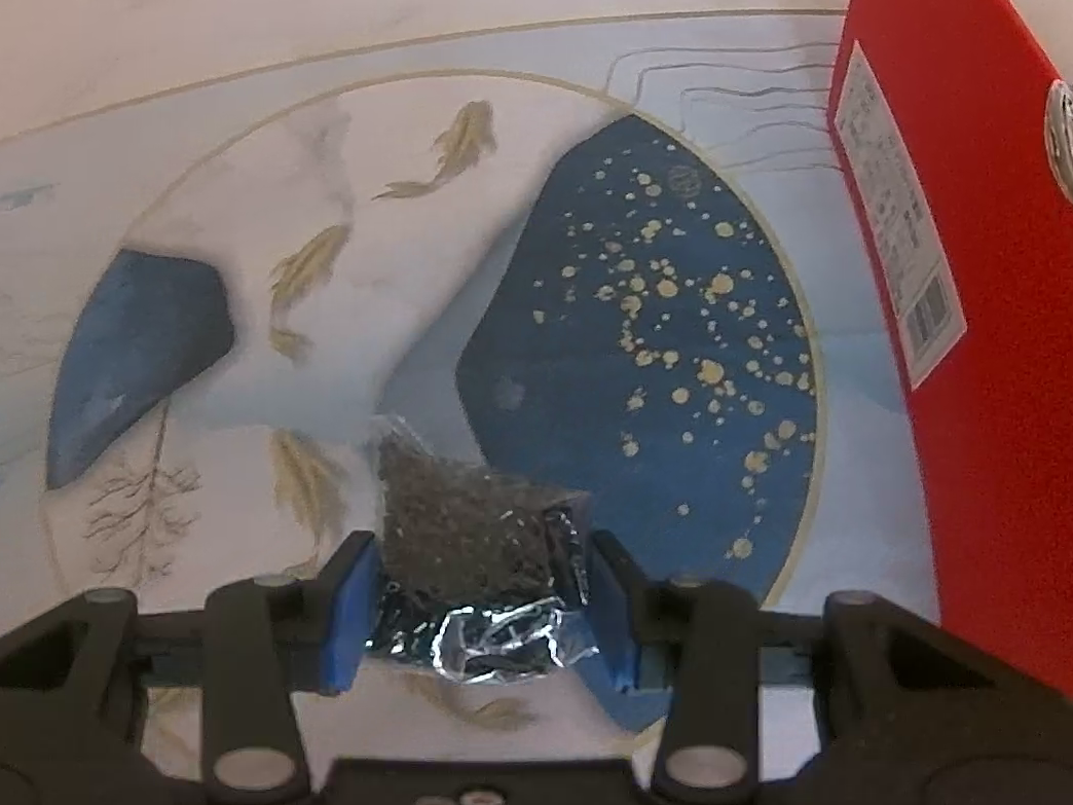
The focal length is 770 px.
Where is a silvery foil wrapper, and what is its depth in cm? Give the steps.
Position in the image: (480, 550)
Opposite edges: (481, 684), (489, 470)
Size in the image = √((489 − 481)² + (684 − 470)²) = 214 px
Physical size ≈ 4.0 cm
Depth = focal length × physical size / size in the image = 770 × 4.0 / 214 = 14.4 cm
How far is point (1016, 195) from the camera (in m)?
0.124
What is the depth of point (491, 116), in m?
0.257
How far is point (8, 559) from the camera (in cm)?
21.1
